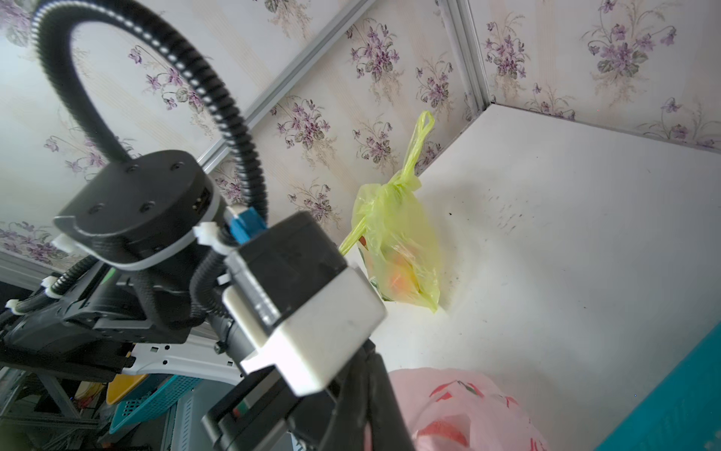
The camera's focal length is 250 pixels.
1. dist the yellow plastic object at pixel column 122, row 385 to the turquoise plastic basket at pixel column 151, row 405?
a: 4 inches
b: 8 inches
a
